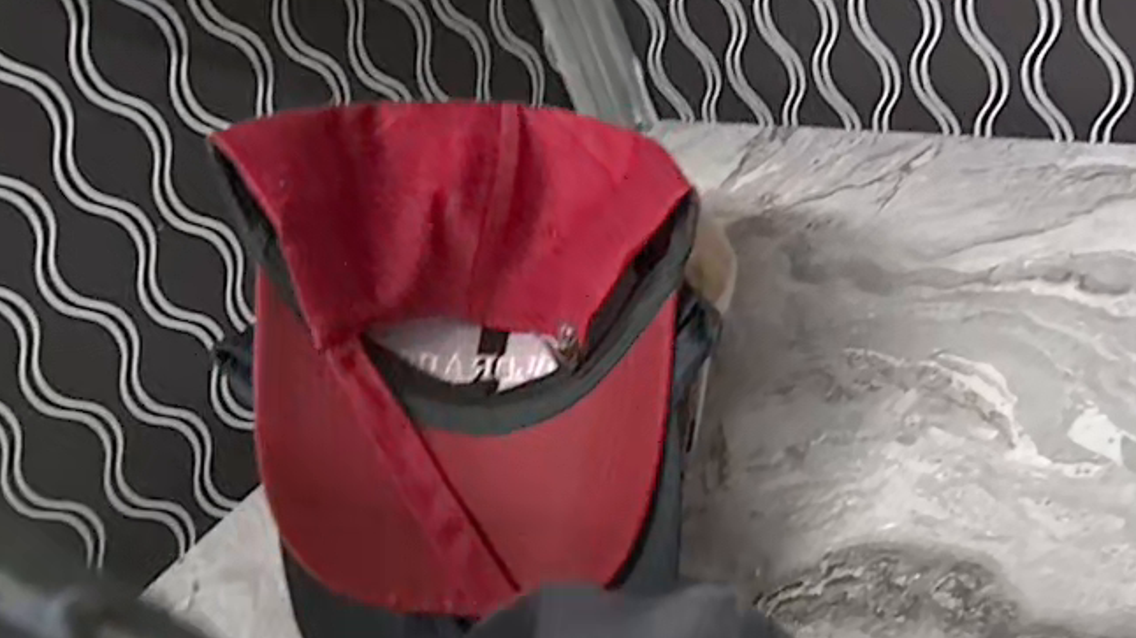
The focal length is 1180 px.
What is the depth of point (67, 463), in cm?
71.1
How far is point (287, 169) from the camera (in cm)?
47.5
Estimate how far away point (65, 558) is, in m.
0.092
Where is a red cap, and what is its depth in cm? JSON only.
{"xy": [495, 217], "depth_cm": 53.9}
